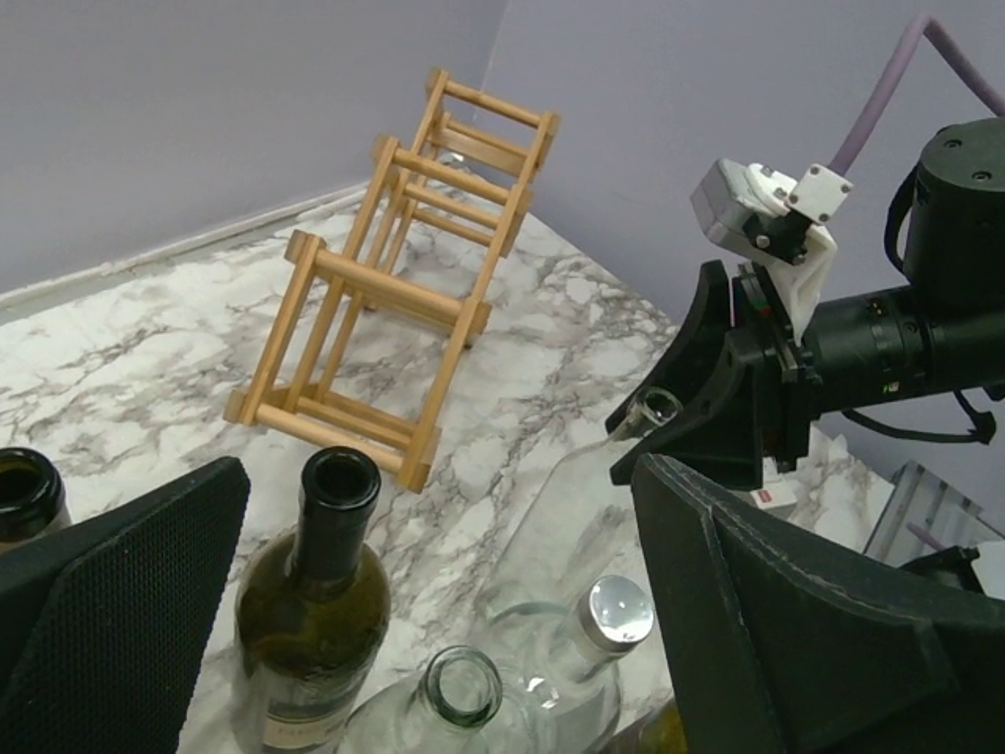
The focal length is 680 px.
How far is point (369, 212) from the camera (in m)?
0.524
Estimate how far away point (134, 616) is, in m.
0.099
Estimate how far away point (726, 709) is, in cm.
10.1
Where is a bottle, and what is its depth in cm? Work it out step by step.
Location: (314, 596)
Endpoints: (239, 598), (390, 604)
Size in pixels = sqrt((390 - 239)^2 + (604 - 598)^2) = 151 px
True size ≈ 6.9 cm
Depth = focal length * true size / size in pixels = 680 * 6.9 / 151 = 31.1 cm
